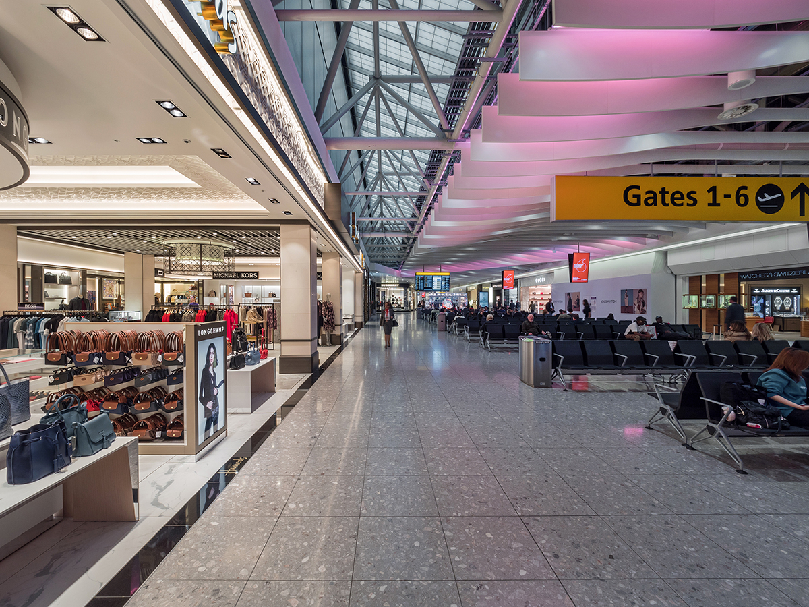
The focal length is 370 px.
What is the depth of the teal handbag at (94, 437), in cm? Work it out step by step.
Endpoints: (107, 413), (73, 456)
Actual size ~ 38.6 cm
Apparent size = sqrt((107 - 73)**2 + (456 - 413)**2) = 55 px
Depth = focal length * actual size / apparent size = 370 * 38.6 / 55 = 259.7 cm
